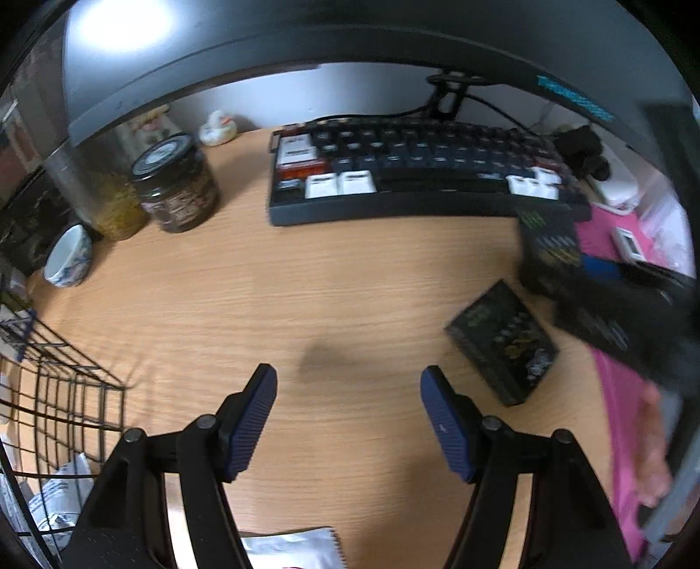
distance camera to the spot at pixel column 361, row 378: 14.0 centimeters
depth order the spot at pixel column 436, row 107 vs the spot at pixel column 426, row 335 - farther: the spot at pixel column 436, row 107
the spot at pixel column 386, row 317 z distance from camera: 15.6 centimeters
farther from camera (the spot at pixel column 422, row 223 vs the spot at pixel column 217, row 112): the spot at pixel column 217, row 112
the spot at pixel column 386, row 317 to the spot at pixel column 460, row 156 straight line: 15.1 centimeters
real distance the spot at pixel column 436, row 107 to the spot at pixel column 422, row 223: 17.5 centimeters
